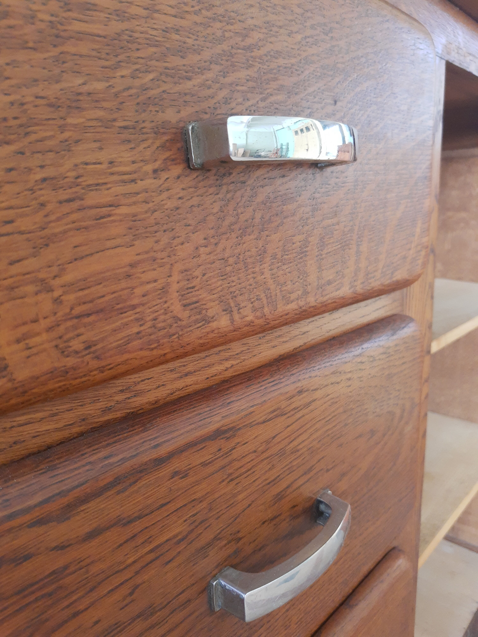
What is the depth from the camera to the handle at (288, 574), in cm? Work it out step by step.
Edges: (212, 610), (349, 504)
Physical span across the line of sight ≈ 9.0 cm
Span in pixels = sqrt((349 - 212)^2 + (610 - 504)^2) = 173 px
Focal length ≈ 480 px
Depth = focal length * physical span / span in pixels = 480 * 9.0 / 173 = 25.0 cm
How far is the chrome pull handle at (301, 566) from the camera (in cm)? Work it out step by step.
Edges: (213, 610), (350, 505)
Physical span across the line of sight ≈ 9.0 cm
Span in pixels = sqrt((350 - 213)^2 + (610 - 505)^2) = 173 px
Depth = focal length * physical span / span in pixels = 480 * 9.0 / 173 = 25.0 cm
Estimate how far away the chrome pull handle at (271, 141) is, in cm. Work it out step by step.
Edges: (186, 142), (358, 139)
Physical span across the line of sight ≈ 7.4 cm
Span in pixels = sqrt((358 - 186)^2 + (142 - 139)^2) = 172 px
Depth = focal length * physical span / span in pixels = 480 * 7.4 / 172 = 20.7 cm
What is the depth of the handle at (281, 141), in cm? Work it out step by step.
Edges: (186, 142), (358, 139)
Physical span across the line of sight ≈ 7.4 cm
Span in pixels = sqrt((358 - 186)^2 + (142 - 139)^2) = 172 px
Depth = focal length * physical span / span in pixels = 480 * 7.4 / 172 = 20.7 cm
